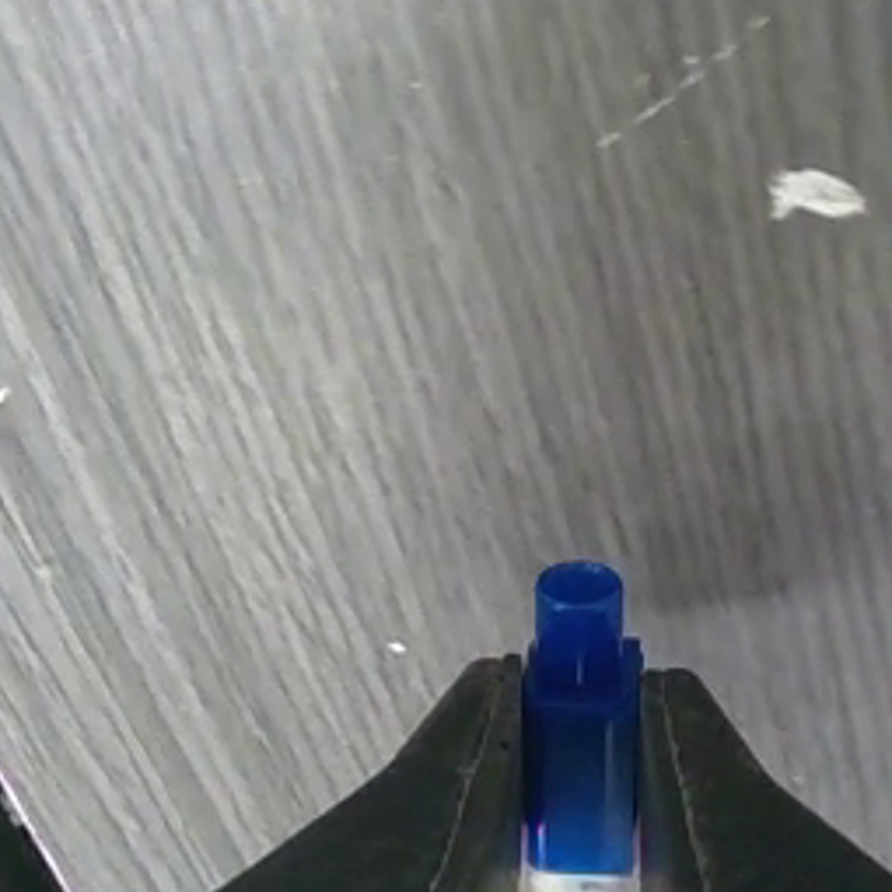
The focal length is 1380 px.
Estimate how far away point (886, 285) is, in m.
0.142
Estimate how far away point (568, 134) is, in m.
0.135
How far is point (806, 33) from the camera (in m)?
0.129
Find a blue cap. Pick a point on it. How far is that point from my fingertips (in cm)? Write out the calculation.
Where the fingertips would meet: at (580, 688), depth: about 14.9 cm
Blue cap: at (585, 662), depth: about 14.0 cm
Ahead = object depth - fingertip depth = 14.0 - 14.9 = -0.9 cm
Right of the fingertips: about 0.1 cm
Down from the fingertips: about -0.4 cm
Total distance = sqrt(ahead^2 + right^2 + down^2) = sqrt((-0.9)^2 + 0.1^2 + (-0.4)^2) = 1.0 cm
